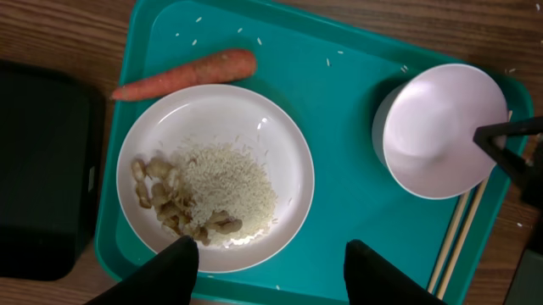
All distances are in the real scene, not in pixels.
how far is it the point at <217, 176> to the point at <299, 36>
It comes to 156 millimeters.
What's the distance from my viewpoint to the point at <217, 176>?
It's roughly 265 millimeters from the lens.
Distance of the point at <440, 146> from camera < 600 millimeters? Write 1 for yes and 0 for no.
1
